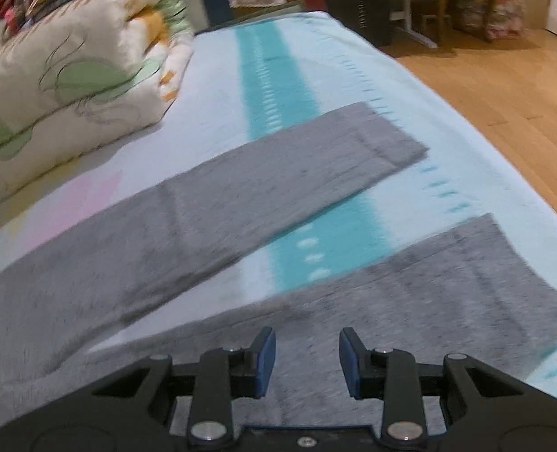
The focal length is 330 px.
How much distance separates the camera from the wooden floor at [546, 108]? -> 97.9 centimeters.
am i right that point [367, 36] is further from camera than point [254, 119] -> Yes.
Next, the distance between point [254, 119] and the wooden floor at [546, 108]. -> 127.1 centimeters.
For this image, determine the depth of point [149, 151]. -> 52.3 centimeters.
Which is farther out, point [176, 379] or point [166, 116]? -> Point [166, 116].
